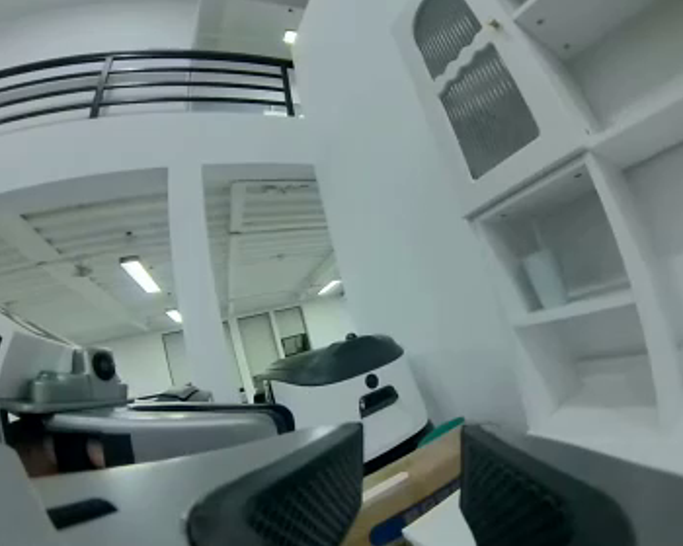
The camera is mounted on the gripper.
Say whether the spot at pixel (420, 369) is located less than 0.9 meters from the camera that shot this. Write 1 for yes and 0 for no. 0
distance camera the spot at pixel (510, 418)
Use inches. Somewhere near 31.0 inches.
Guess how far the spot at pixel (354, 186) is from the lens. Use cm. Around 161.7 centimeters.
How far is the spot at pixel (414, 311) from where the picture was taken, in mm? Around 1233 millimeters.
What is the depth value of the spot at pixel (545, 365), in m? 0.537 meters.
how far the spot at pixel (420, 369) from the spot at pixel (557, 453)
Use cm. Best guess: 128.8 centimeters.
